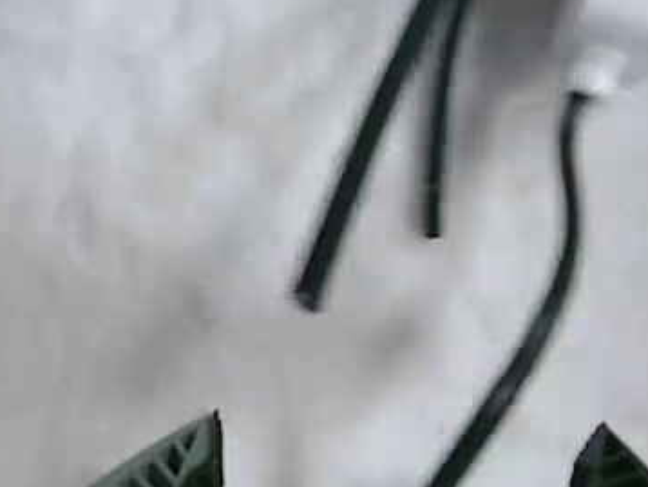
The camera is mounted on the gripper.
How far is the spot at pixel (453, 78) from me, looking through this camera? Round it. I'd say 6 in.
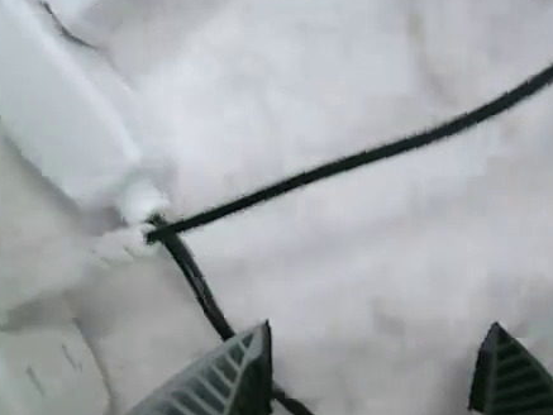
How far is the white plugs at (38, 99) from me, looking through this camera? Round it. I'd say 5 in.
